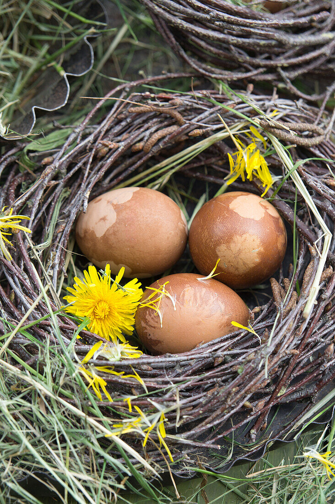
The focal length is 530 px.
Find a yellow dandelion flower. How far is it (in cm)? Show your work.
Location: (105, 303)
Edge pixels: (74, 278), (133, 325)
Apparent size = sqrt((133 - 74)^2 + (325 - 278)^2) = 75 px
Real size: about 3.7 cm
Distance = focal length * real size / apparent size = 530 * 3.7 / 75 = 26.1 cm
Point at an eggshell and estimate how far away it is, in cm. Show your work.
Location: (133, 231)
Edge pixels: (75, 228), (186, 235)
Apparent size = sqrt((186 - 75)^2 + (235 - 228)^2) = 111 px
Real size: about 5.8 cm
Distance = focal length * real size / apparent size = 530 * 5.8 / 111 = 27.7 cm
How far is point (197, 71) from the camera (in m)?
0.312
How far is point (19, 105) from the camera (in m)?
0.335
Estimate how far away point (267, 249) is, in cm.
27.0
